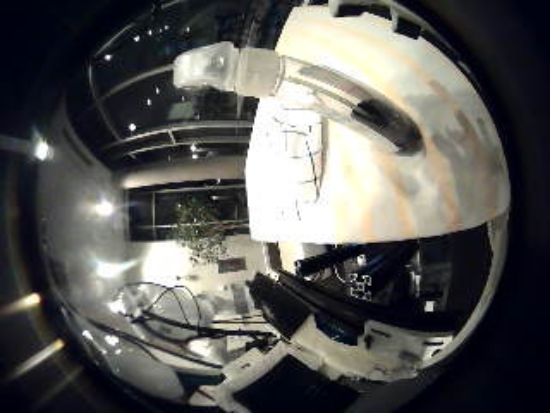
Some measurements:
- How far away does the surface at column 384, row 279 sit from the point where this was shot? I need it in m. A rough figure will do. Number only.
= 0.16
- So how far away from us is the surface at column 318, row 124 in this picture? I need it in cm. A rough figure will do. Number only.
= 24
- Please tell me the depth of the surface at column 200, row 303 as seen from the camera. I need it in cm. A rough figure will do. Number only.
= 31
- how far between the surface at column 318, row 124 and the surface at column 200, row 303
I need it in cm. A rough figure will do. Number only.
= 58
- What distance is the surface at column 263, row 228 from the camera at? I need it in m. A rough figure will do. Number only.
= 0.87
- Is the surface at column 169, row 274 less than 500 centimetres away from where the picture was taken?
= Yes.
